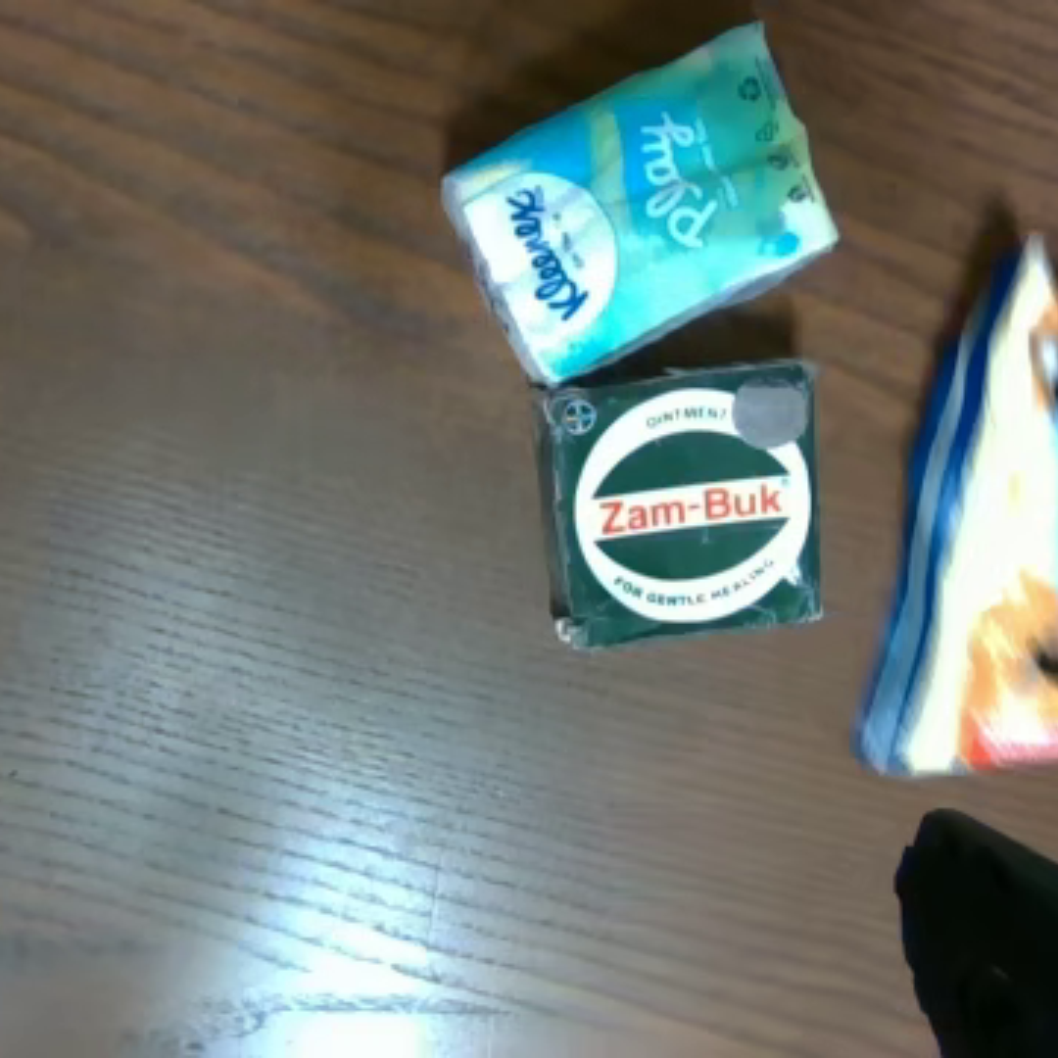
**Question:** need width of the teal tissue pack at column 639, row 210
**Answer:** 50 mm.

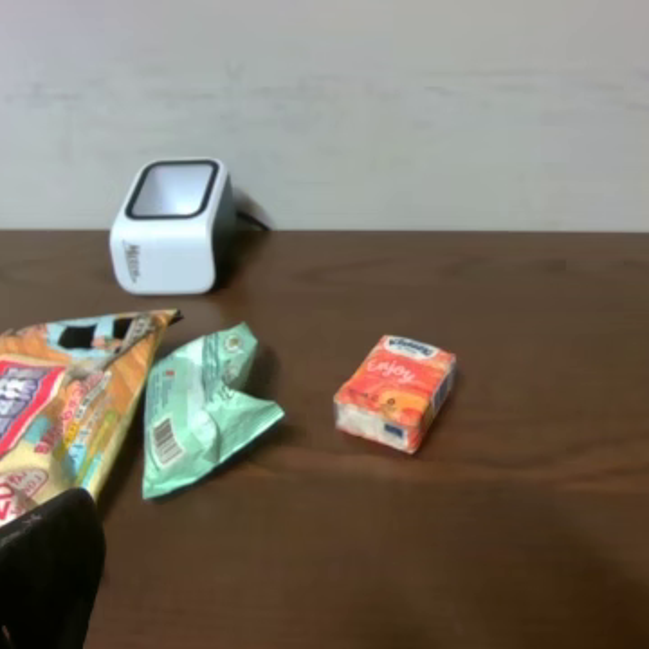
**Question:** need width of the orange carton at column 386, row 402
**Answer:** 55 mm.

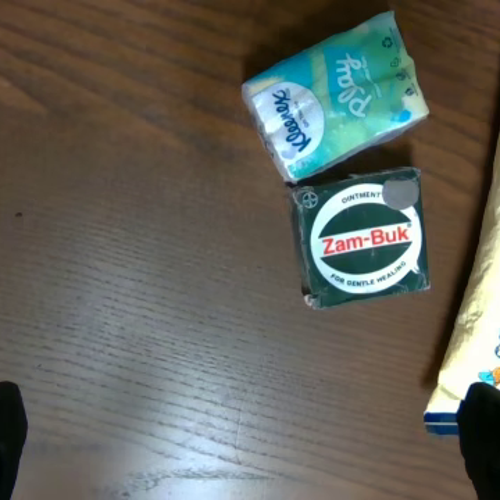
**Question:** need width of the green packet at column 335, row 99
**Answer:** 51 mm.

